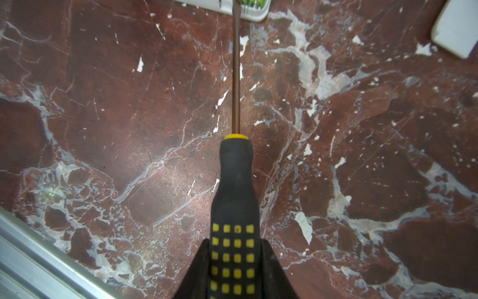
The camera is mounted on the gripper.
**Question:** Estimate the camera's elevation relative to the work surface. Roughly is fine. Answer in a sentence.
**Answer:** It's 6 in up.

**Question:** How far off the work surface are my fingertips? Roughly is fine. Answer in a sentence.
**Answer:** The drop is 2 in.

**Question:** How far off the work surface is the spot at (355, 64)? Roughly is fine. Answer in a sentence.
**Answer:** It's 0 in up.

